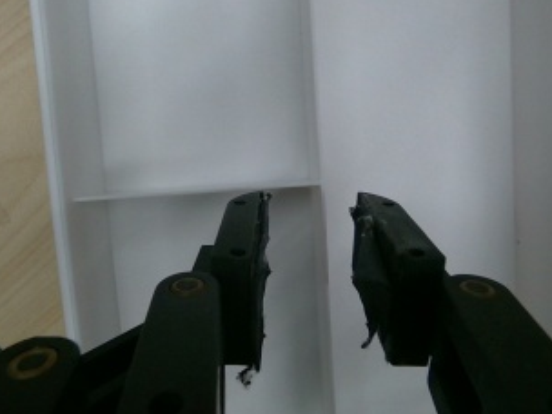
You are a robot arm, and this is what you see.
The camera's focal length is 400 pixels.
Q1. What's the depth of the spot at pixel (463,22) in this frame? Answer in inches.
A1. 6in

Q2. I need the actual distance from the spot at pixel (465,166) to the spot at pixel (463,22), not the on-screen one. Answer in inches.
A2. 2in

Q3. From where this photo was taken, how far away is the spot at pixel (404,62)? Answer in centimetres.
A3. 14cm

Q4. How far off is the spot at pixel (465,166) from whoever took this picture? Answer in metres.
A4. 0.15m

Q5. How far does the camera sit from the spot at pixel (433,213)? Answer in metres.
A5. 0.15m

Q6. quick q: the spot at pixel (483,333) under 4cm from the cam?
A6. no

